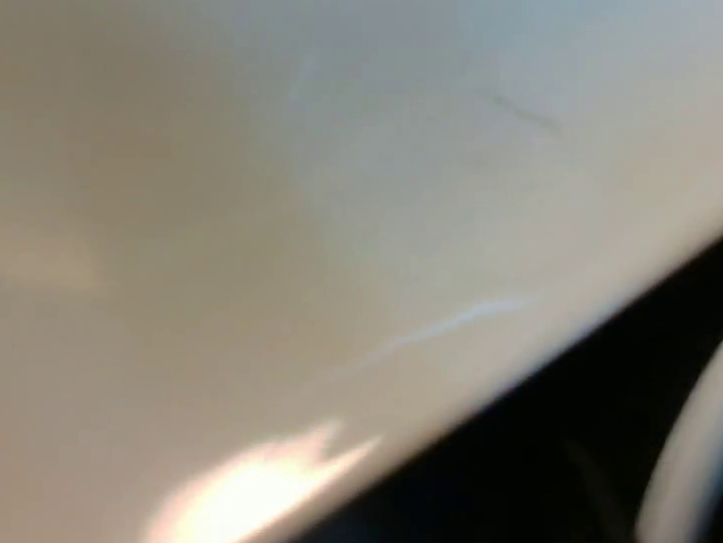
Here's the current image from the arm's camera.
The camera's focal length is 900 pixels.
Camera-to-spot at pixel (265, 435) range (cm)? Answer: 10.6 centimeters
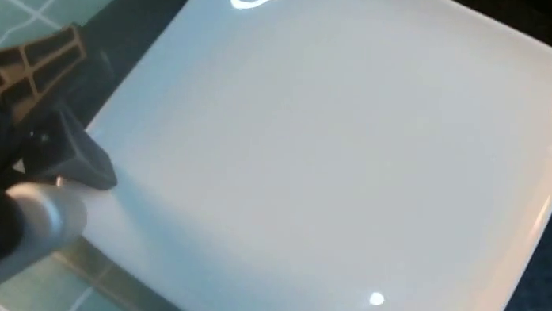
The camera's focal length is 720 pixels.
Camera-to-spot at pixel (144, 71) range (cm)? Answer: 42.9 centimeters
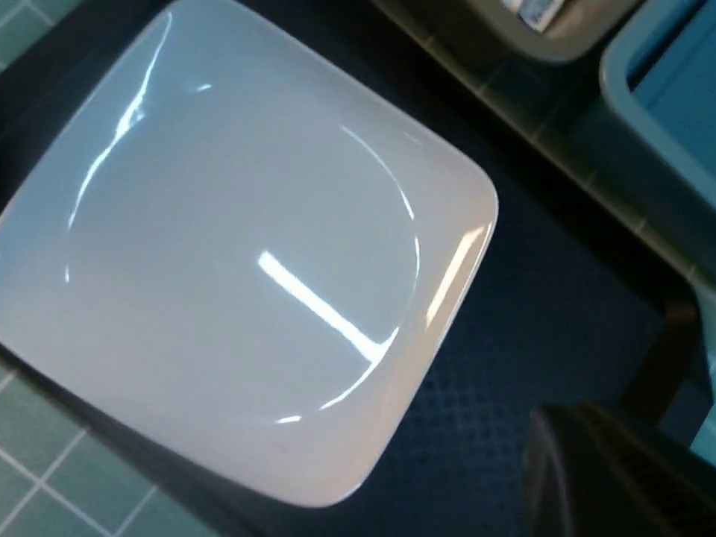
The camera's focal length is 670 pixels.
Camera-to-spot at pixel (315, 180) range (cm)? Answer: 41.2 centimeters
